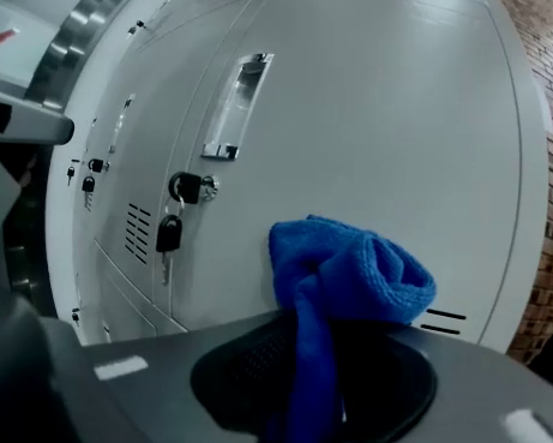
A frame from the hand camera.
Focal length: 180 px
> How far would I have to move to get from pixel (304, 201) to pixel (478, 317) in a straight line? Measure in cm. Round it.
About 14 cm.
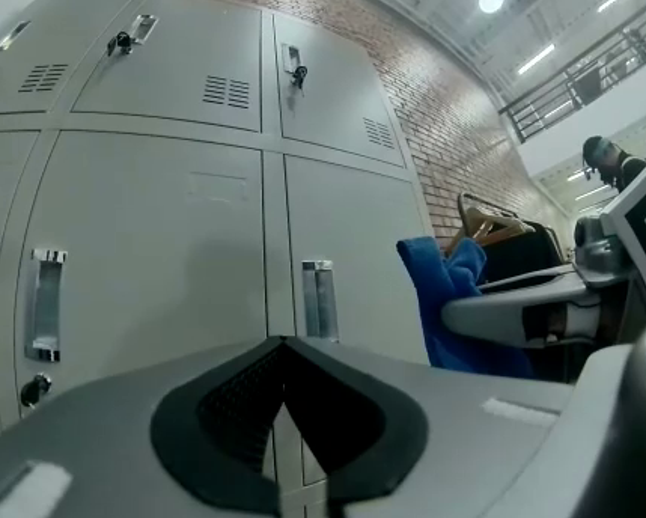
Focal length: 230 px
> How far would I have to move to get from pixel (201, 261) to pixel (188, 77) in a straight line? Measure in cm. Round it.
About 27 cm.
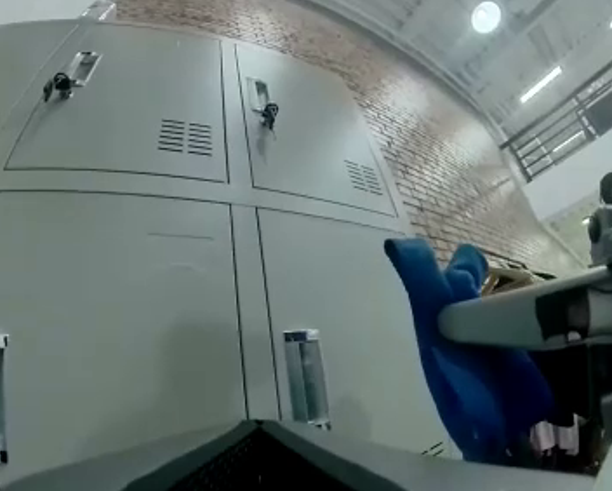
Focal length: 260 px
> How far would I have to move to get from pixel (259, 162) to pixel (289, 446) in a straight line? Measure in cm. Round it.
About 34 cm.
